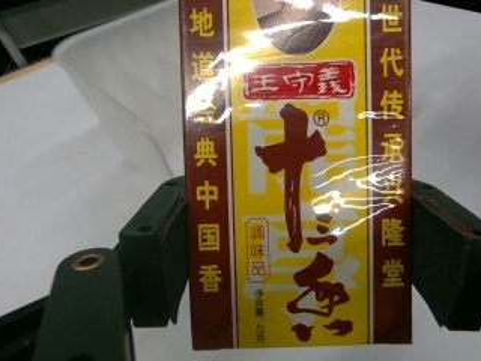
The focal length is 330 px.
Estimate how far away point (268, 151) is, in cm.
7.5
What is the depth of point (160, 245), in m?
0.063
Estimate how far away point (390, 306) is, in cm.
7.7
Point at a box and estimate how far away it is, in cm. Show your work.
Pixel: (296, 63)
Endpoints: (186, 174), (409, 172)
Size in pixels = √((409 − 186)² + (174 − 172)²) = 223 px
Real size ≈ 5.2 cm
Distance from the camera = focal length × real size / size in pixels = 330 × 5.2 / 223 = 7.7 cm
